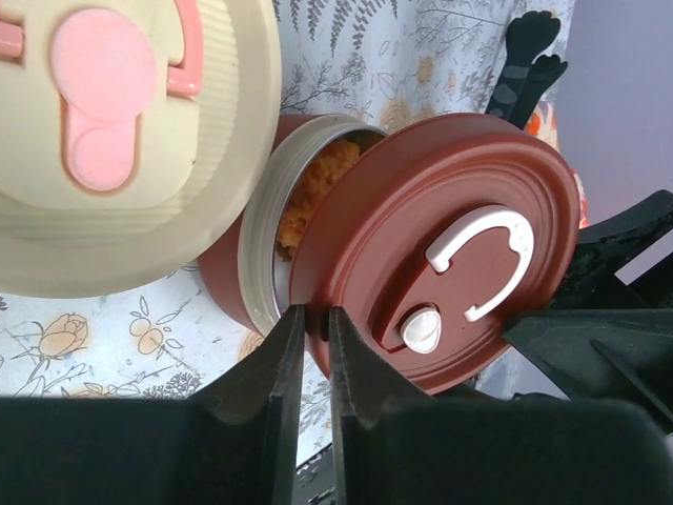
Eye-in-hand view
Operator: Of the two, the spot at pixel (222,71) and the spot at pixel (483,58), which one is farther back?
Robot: The spot at pixel (483,58) lies farther out.
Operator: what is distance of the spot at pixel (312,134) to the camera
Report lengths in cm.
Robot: Depth: 18.8 centimetres.
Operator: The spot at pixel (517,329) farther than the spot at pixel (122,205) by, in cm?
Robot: By about 7.1 centimetres.
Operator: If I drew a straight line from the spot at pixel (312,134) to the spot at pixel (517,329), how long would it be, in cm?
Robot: 11.7 centimetres
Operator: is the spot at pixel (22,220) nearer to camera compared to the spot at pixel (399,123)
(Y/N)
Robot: Y
